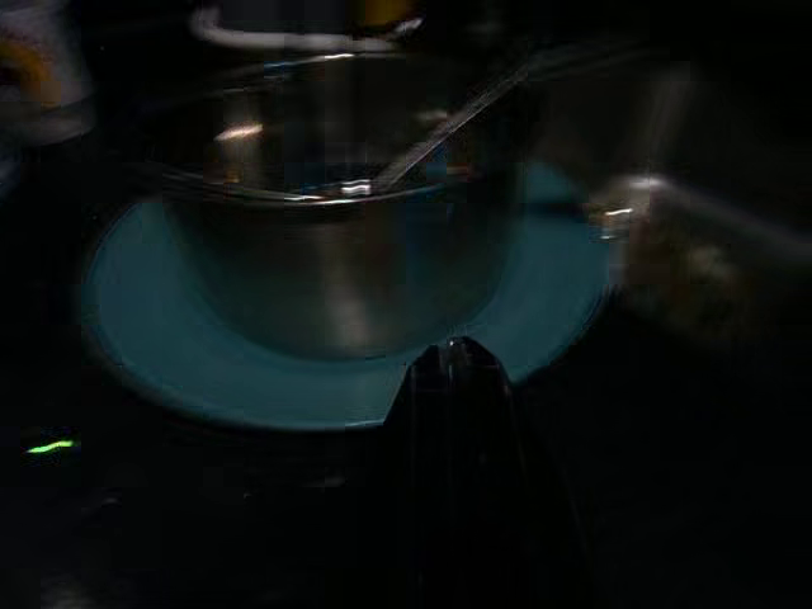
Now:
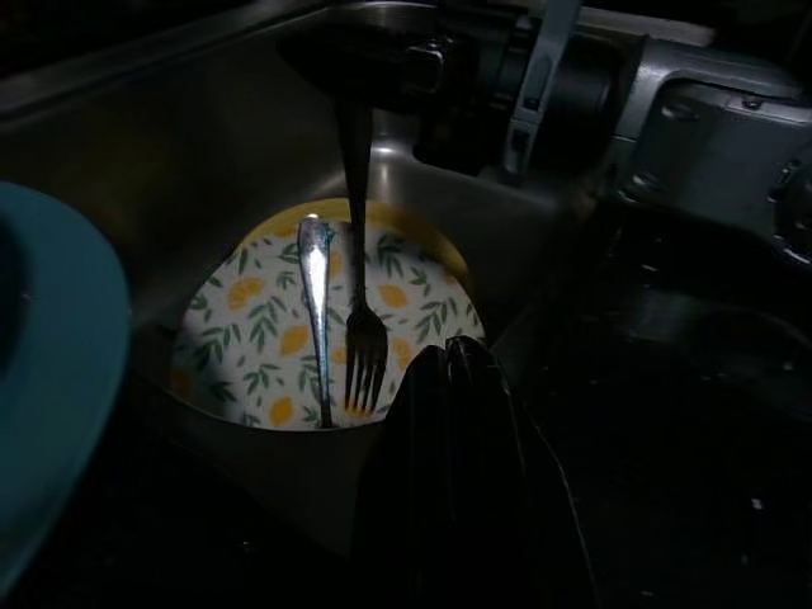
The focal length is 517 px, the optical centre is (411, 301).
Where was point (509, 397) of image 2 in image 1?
on the gripper
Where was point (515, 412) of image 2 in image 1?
on the gripper
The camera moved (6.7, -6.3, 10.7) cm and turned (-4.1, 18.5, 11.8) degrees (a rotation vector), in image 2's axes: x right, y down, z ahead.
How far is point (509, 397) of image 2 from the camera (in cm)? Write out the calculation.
Match in image 1: it moves with the camera, so can't triangulate
Depth ~ 8.4 cm
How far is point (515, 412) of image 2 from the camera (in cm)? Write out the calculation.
Match in image 1: it moves with the camera, so can't triangulate
Depth ~ 8.1 cm
